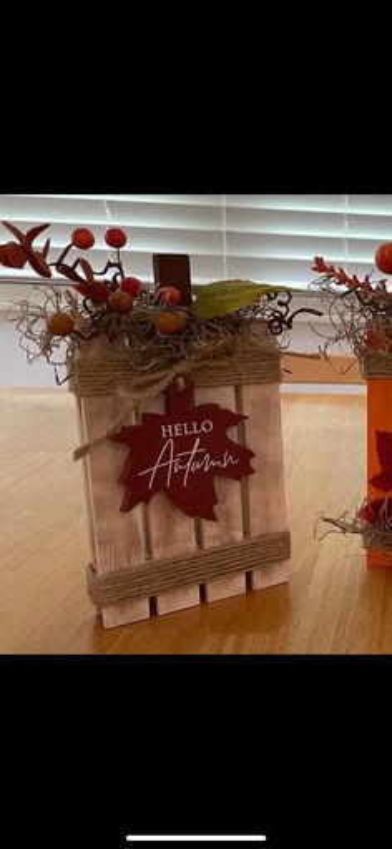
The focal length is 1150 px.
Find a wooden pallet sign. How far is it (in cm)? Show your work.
Location: (210, 505)
Opposite edges: (176, 608), (186, 260)
Apparent span = √((186 - 176)² + (608 - 260)²) = 348 px
Physical span ≈ 22.9 cm
Distance = focal length · physical span / apparent span = 1150 · 22.9 / 348 = 75.7 cm
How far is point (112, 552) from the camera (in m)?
0.736
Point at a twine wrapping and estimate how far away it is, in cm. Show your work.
Location: (186, 569)
Opposite edges: (88, 593), (289, 544)
Apparent span = √((289 - 88)² + (593 - 544)²) = 207 px
Physical span ≈ 13.6 cm
Distance = focal length · physical span / apparent span = 1150 · 13.6 / 207 = 75.6 cm
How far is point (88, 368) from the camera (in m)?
0.720
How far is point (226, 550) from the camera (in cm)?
77.2
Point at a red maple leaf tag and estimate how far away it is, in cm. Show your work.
Location: (181, 454)
Opposite edges: (120, 482), (246, 417)
Apparent span = √((246 - 120)² + (482 - 417)²) = 142 px
Physical span ≈ 9.2 cm
Distance = focal length · physical span / apparent span = 1150 · 9.2 / 142 = 74.5 cm
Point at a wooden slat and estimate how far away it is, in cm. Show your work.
Location: (107, 505)
Opposite edges: (98, 396), (127, 622)
Apparent span = √((127 - 98)² + (622 - 396)²) = 228 px
Physical span ≈ 14.5 cm
Distance = focal length · physical span / apparent span = 1150 · 14.5 / 228 = 73.1 cm
